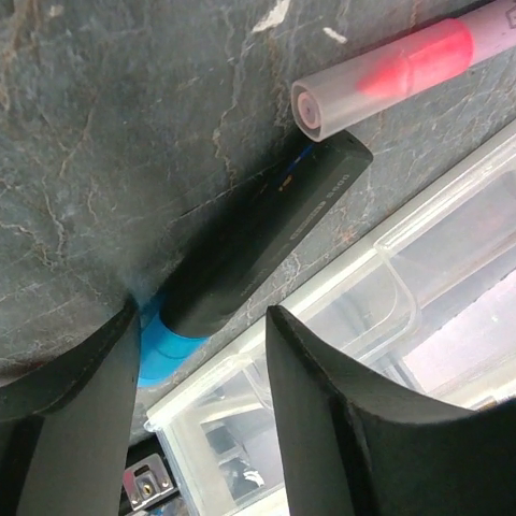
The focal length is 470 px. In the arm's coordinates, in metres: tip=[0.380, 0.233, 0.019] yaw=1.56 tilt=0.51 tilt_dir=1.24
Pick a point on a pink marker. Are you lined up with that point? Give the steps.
Pink marker: at (364, 85)
Spot straight below the gripper: (201, 311)
Offset right in the image ≈ 0.038 m
Offset up in the image ≈ 0.073 m
Image right, in the arm's axes = (cos(yaw), sin(yaw)) = (cos(1.56), sin(1.56)) = (0.011, 1.000)
Image up, in the arm's axes = (-sin(yaw), cos(yaw)) = (-1.000, 0.011)
Move = offset right * image right + offset up * image up = 0.038 * (0.011, 1.000) + 0.073 * (-1.000, 0.011) = (-0.073, 0.039) m
New position = tip + move = (0.380, 0.233) + (-0.073, 0.039) = (0.307, 0.272) m
Distance to move = sqrt((-0.073)^2 + 0.039^2) = 0.083 m
Lined up (within 0.02 m)? 0.083 >= 0.02, so no
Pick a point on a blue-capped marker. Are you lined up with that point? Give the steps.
Blue-capped marker: at (223, 271)
Spot straight below the gripper: (201, 311)
Offset right in the image ≈ 0.006 m
Offset up in the image ≈ 0.024 m
Image right, in the arm's axes = (cos(yaw), sin(yaw)) = (cos(1.56), sin(1.56)) = (0.011, 1.000)
Image up, in the arm's axes = (-sin(yaw), cos(yaw)) = (-1.000, 0.011)
Move = offset right * image right + offset up * image up = 0.006 * (0.011, 1.000) + 0.024 * (-1.000, 0.011) = (-0.024, 0.006) m
New position = tip + move = (0.380, 0.233) + (-0.024, 0.006) = (0.356, 0.239) m
Distance to move = sqrt((-0.024)^2 + 0.006^2) = 0.025 m
Lined up (within 0.02 m)? 0.025 >= 0.02, so no
